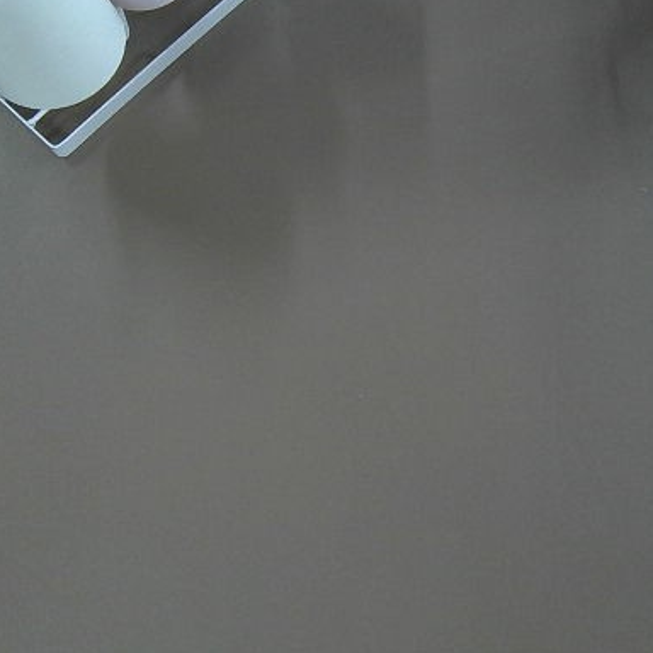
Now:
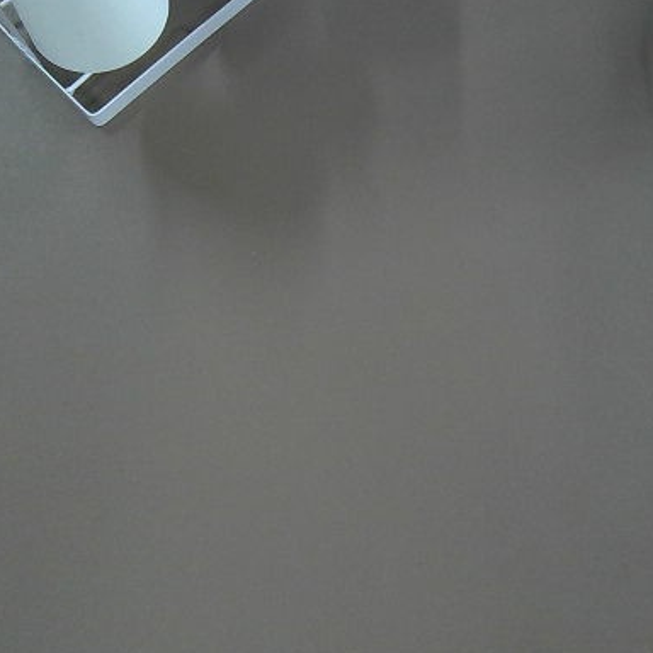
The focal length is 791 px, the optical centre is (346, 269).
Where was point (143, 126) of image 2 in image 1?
[108, 156]
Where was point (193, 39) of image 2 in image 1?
[153, 68]
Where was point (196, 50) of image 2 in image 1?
[159, 77]
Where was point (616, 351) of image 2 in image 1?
[590, 370]
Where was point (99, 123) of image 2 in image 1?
[62, 154]
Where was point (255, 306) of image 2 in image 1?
[226, 337]
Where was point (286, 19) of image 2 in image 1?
[250, 43]
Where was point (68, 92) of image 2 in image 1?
[30, 124]
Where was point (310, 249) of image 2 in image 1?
[280, 276]
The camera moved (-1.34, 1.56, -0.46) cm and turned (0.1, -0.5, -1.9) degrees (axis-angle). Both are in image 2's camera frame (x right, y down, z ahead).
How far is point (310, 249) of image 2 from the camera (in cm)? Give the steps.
Same point in image 1: (280, 276)
Lens distortion: small
With the camera's turn undone = (280, 276) rotated by (-0.1, 0.5, 1.9) degrees = (287, 275)
Parallax in y = 275 - 249 = 26 px
Pixels from centre = 275 - 269 = 6 px
Depth = (focal length · move down - pixels from centre · move ahead) / parallax = (791 · 1.56 - 6 · (-0.46)) / 26 = (1233.96 - (-2.76)) / 26 = 1236.72 / 26 = 47.6 cm
